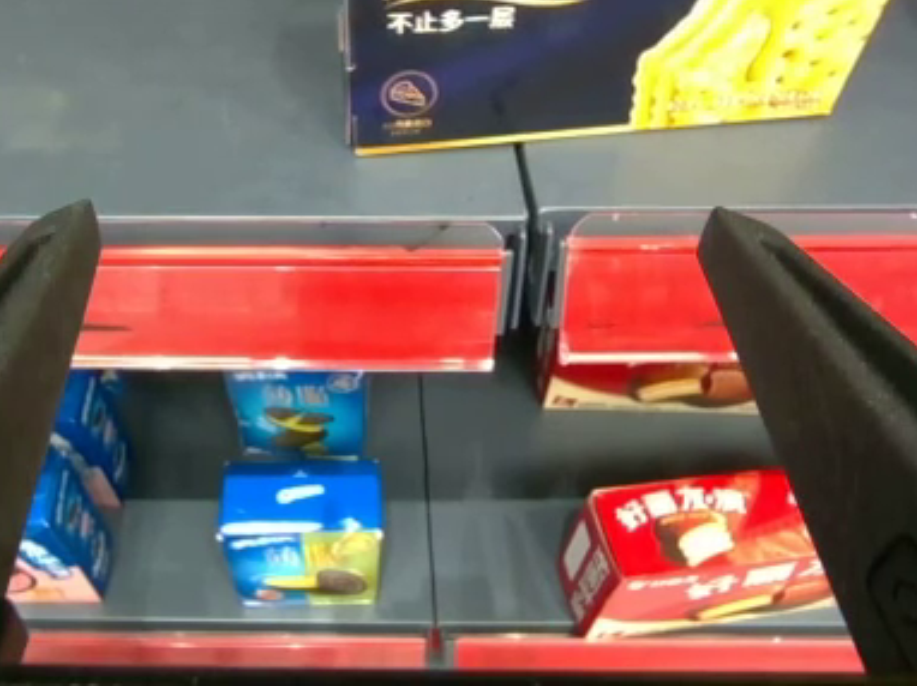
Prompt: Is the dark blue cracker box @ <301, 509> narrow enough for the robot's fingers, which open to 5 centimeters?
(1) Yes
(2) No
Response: 2

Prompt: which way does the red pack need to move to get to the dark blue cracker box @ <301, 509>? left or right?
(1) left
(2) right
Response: 1

